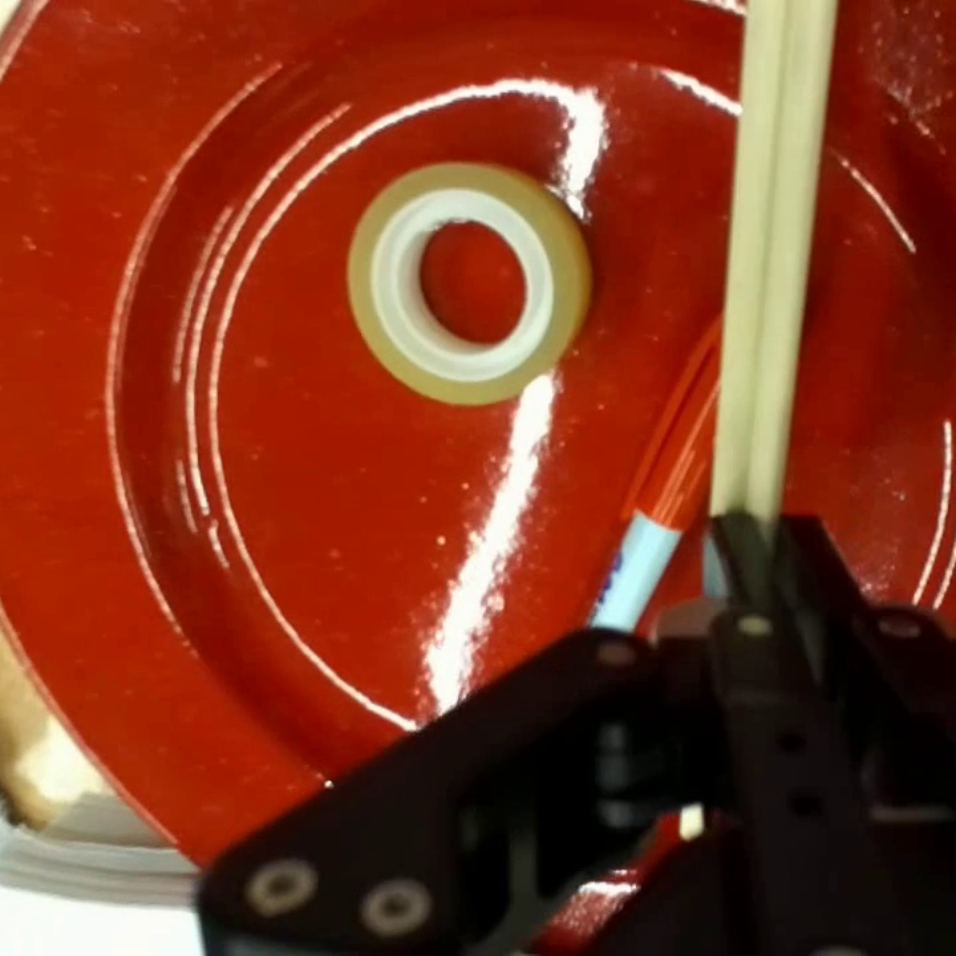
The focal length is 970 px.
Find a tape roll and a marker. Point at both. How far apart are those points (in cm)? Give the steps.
Tape roll: at (468, 373), depth ≈ 19.1 cm
Marker: at (675, 473), depth ≈ 19.3 cm
Offset across the image ≈ 4.5 cm
Depth offset = 19.3 - 19.1 = 0.2 cm
Total distance = sqrt(offset across the image^2 + depth offset^2) = sqrt(4.5^2 + 0.2^2) = 4.5 cm
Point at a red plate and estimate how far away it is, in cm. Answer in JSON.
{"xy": [284, 542], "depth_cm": 22.5}
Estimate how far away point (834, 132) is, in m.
0.173
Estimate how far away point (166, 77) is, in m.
0.180
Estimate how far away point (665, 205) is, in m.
0.185
